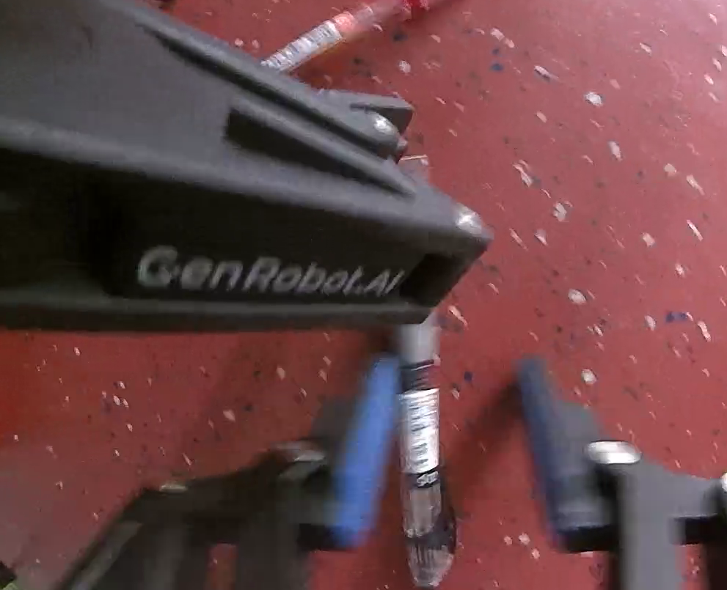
<question>Estimate the true distance between the spot at pixel (x=400, y=340) and the spot at pixel (x=607, y=150).
A) 23 centimeters
B) 39 centimeters
C) 13 centimeters
D) 8 centimeters</question>
<answer>D) 8 centimeters</answer>
<question>Is the separation between the spot at pixel (x=492, y=290) and the camera under 30 centimeters?
A) Yes
B) No</question>
<answer>A) Yes</answer>
<question>need distance the spot at pixel (x=625, y=141) to the spot at pixel (x=318, y=396)
A) 24 centimeters
B) 53 centimeters
C) 11 centimeters</question>
<answer>C) 11 centimeters</answer>
<question>What's the distance between the spot at pixel (x=464, y=454) and the spot at pixel (x=557, y=558)?
A) 21 centimeters
B) 11 centimeters
C) 5 centimeters</question>
<answer>C) 5 centimeters</answer>
<question>How much distance separates the camera from the spot at pixel (x=464, y=454)?
A) 12 centimeters
B) 18 centimeters</question>
<answer>A) 12 centimeters</answer>
